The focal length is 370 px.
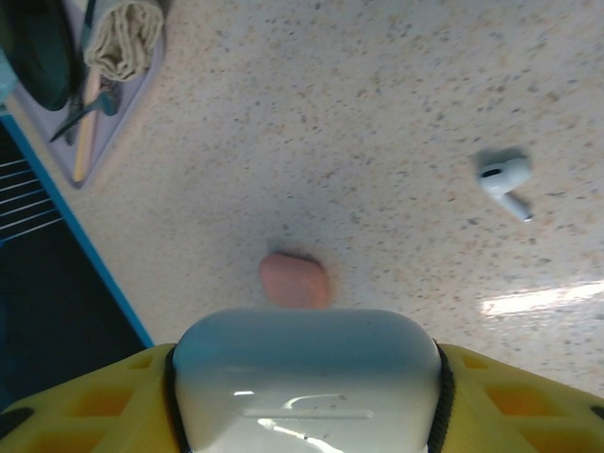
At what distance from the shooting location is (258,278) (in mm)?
335

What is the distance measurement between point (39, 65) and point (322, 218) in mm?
355

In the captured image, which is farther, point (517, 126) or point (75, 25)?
point (75, 25)

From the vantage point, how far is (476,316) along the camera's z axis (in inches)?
8.63

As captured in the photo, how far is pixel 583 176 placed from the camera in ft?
0.52

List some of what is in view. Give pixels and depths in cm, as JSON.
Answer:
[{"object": "pink case", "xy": [294, 280], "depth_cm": 27.4}, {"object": "white charging case", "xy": [307, 373], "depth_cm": 6.8}]

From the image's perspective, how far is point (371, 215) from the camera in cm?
23.4

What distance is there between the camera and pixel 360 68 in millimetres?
199

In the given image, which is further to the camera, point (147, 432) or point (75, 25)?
point (75, 25)

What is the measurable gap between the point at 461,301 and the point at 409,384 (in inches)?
6.70

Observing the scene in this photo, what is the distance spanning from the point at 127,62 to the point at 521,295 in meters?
0.29

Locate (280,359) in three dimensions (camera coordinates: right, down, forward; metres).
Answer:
(-0.004, 0.024, 0.069)

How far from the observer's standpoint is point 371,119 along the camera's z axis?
0.681 ft

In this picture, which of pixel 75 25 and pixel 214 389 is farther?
pixel 75 25

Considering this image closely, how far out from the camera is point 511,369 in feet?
0.25

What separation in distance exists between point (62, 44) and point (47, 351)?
437mm

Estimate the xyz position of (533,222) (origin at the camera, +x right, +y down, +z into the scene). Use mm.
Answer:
(113, -4, 179)

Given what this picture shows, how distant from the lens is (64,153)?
1.512ft
